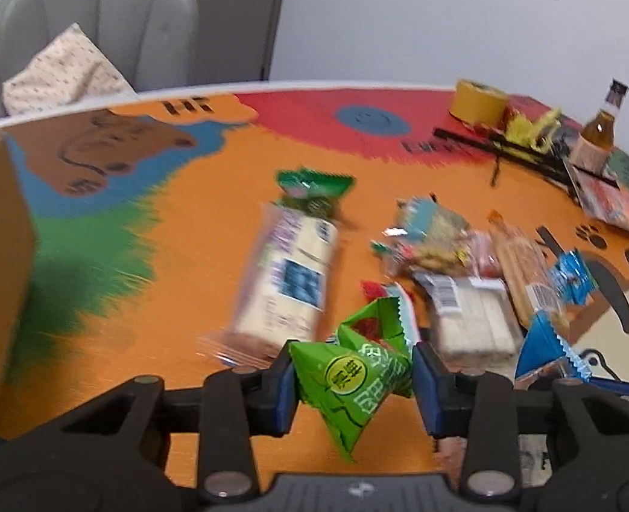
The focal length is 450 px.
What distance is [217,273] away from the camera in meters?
0.284

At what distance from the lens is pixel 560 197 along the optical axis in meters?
0.467

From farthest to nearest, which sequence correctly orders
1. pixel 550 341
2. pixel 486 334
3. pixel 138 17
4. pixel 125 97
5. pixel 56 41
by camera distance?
pixel 138 17
pixel 56 41
pixel 125 97
pixel 486 334
pixel 550 341

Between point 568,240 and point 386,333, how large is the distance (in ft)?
1.086

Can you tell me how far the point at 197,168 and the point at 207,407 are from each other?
318 millimetres

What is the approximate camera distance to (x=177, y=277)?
0.275m

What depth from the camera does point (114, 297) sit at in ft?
0.829

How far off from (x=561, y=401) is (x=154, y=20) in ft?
3.432

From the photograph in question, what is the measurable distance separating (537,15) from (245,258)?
943 millimetres

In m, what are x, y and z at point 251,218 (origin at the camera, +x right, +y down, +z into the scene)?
(-0.047, -0.027, 0.334)

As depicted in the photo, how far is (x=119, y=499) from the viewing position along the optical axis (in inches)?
2.15

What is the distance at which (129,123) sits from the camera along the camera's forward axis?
0.427 metres

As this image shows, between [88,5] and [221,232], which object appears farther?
[88,5]

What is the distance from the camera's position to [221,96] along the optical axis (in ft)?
1.679

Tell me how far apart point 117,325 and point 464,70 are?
110.4cm

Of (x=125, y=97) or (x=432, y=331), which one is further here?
(x=125, y=97)

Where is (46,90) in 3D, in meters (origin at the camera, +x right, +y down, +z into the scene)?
(-0.572, -0.338, 0.776)

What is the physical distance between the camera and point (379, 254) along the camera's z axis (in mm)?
325

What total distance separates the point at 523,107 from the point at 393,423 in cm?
73.9

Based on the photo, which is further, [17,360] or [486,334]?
[486,334]

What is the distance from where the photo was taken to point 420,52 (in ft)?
3.895

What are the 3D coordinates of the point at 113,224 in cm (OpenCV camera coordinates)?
(-14.6, -2.2, 30.2)

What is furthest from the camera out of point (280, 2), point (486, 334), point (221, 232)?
point (280, 2)
